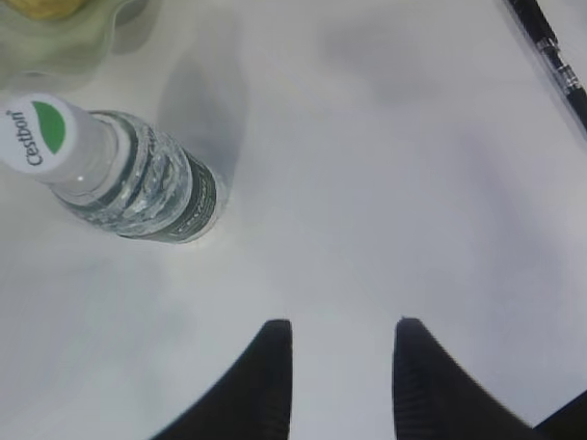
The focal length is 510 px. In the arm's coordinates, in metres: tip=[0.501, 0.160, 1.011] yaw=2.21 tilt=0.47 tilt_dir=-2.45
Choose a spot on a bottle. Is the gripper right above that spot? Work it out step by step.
Bottle: pixel (118, 171)
Where the gripper would land: (346, 300)
Gap right in the picture ≈ -0.102 m
Gap up in the picture ≈ 0.064 m
Picture right, in the arm's axes = (cos(yaw), sin(yaw)) = (cos(2.21), sin(2.21)) = (-0.597, 0.803)
Picture up, in the arm's axes = (-sin(yaw), cos(yaw)) = (-0.803, -0.597)
Move = gap right · picture right + gap up · picture up = -0.102 · (-0.597, 0.803) + 0.064 · (-0.803, -0.597) = (0.010, -0.120) m
Goal = tip + move = (0.501, 0.160) + (0.010, -0.120) = (0.511, 0.040) m
Distance to move = √(0.010² + (-0.120)²) = 0.120 m
Lined up (within 0.02 m)? 0.120 ≥ 0.02, so no
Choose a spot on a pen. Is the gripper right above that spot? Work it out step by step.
Pen: pixel (527, 18)
Where the gripper would land: (346, 300)
Gap right in the picture ≈ 0.127 m
Gap up in the picture ≈ 0.202 m
Picture right, in the arm's axes = (cos(yaw), sin(yaw)) = (cos(2.21), sin(2.21)) = (-0.597, 0.803)
Picture up, in the arm's axes = (-sin(yaw), cos(yaw)) = (-0.803, -0.597)
Move = gap right · picture right + gap up · picture up = 0.127 · (-0.597, 0.803) + 0.202 · (-0.803, -0.597) = (-0.238, -0.019) m
Goal = tip + move = (0.501, 0.160) + (-0.238, -0.019) = (0.263, 0.141) m
Distance to move = √((-0.238)² + (-0.019)²) = 0.239 m
Lined up (within 0.02 m)? 0.239 ≥ 0.02, so no
